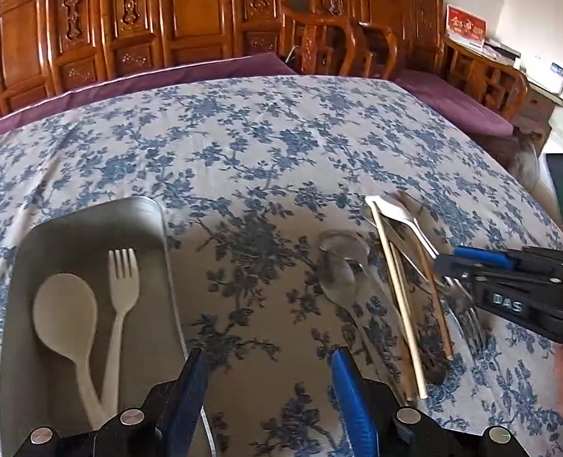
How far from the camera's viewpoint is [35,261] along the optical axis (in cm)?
19.2

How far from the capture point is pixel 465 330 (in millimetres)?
222

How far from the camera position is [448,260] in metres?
0.235

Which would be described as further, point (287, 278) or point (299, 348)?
point (287, 278)

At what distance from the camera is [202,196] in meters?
0.311

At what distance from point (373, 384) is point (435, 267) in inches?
7.51

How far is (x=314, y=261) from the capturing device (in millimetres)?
261

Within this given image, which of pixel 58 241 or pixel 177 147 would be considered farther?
pixel 177 147

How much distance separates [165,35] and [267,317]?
116.3 cm

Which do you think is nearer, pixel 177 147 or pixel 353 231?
pixel 353 231

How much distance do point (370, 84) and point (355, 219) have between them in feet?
1.575

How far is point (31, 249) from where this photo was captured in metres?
0.190

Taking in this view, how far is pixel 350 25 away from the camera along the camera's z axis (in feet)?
2.170

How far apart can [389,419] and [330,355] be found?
0.135 meters

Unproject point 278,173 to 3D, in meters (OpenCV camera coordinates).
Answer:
(-0.003, -0.060, 0.347)

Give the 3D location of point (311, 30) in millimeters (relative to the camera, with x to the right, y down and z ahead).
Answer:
(97, -626, 859)

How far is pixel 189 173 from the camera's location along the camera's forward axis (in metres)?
0.338
